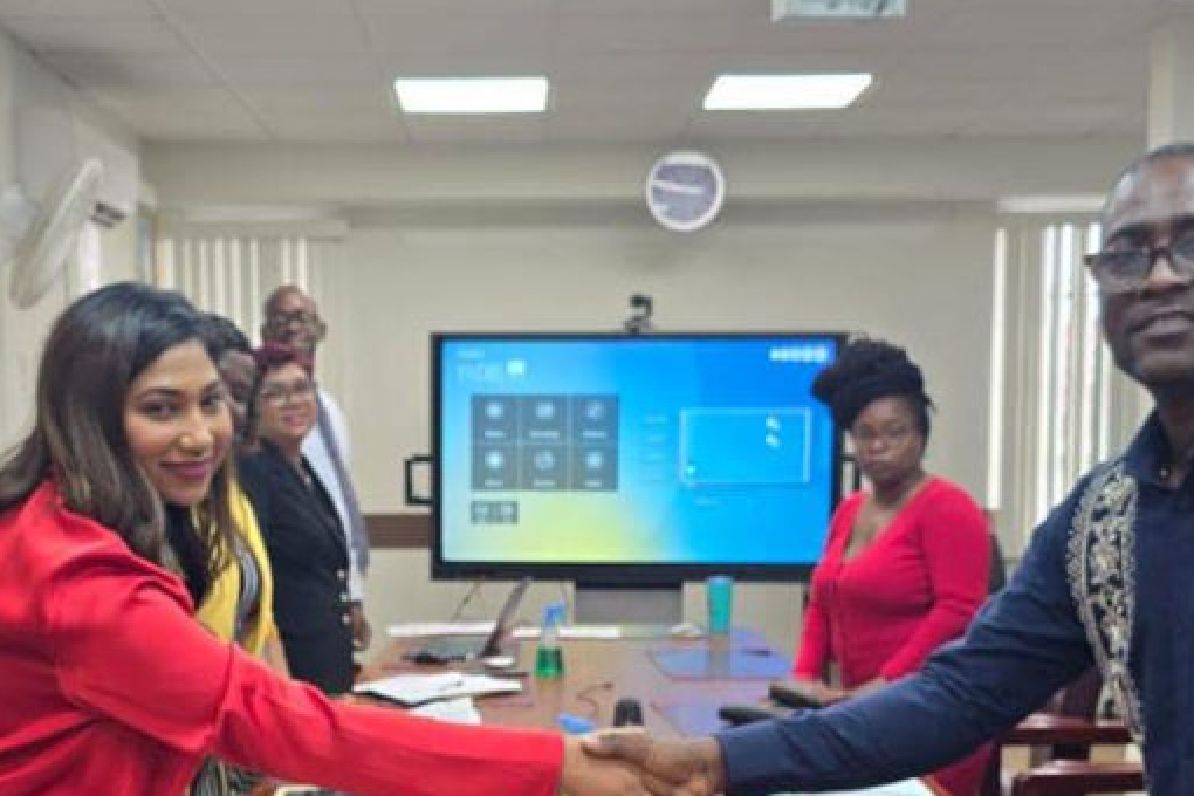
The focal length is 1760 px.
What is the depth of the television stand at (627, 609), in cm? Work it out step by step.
Edge pixels: (571, 606), (683, 608)
Real size ≈ 38.6 cm
Size in pixels = √((683 − 571)² + (608 − 606)²) = 112 px
Depth = focal length × real size / size in pixels = 1760 × 38.6 / 112 = 606.6 cm
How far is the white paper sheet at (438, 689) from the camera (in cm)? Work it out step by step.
Edge pixels: (353, 691), (523, 685)
Real size ≈ 40.3 cm
Size in pixels = √((523 − 353)² + (691 − 685)²) = 170 px
Depth = focal length × real size / size in pixels = 1760 × 40.3 / 170 = 417.2 cm
